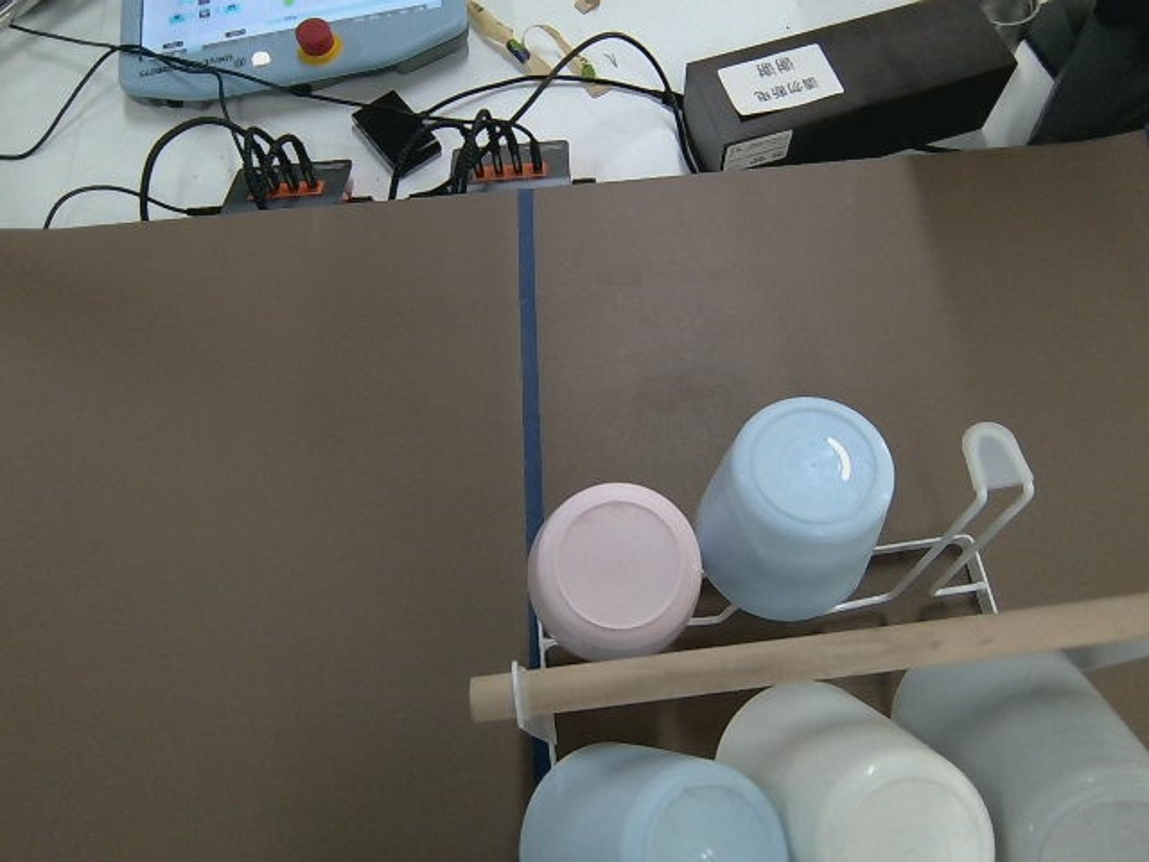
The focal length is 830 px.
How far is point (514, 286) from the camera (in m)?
0.513
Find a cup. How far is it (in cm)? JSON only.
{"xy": [613, 803], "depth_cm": 26.4}
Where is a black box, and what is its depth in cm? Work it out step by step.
Pixel: (923, 70)
Opposite edges: (692, 134), (1008, 49)
Size in pixels = √((1008 − 692)² + (134 − 49)²) = 327 px
Real size ≈ 23.4 cm
Distance = focal length × real size ÷ size in pixels = 830 × 23.4 ÷ 327 = 59.4 cm
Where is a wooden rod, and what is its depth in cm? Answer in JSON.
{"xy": [1099, 620], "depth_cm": 25.7}
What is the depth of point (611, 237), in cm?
52.2
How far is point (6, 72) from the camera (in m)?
0.740
